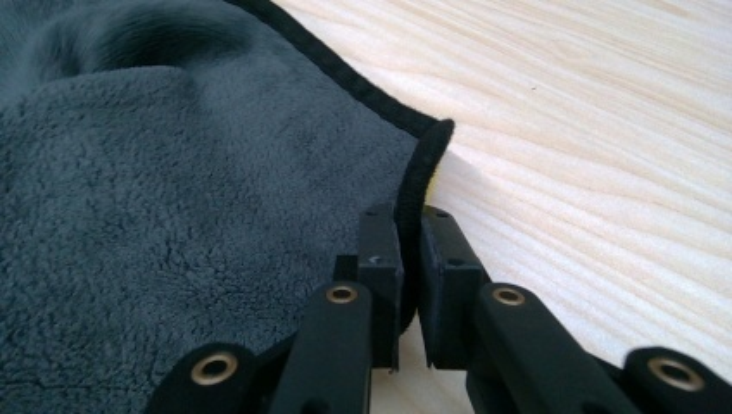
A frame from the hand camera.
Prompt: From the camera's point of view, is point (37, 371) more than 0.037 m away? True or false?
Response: True

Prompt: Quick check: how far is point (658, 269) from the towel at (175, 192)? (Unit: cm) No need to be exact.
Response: The direct distance between point (658, 269) and the towel at (175, 192) works out to 17 cm.

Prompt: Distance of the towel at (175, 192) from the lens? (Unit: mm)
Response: In this image, the depth of the towel at (175, 192) is roughly 124 mm.

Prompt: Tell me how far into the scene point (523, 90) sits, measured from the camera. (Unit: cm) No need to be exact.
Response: Along the camera's viewing axis, point (523, 90) is 17 cm out.

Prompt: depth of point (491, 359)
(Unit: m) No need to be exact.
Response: The range from the camera to point (491, 359) is 0.07 m.

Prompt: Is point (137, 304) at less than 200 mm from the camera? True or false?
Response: True

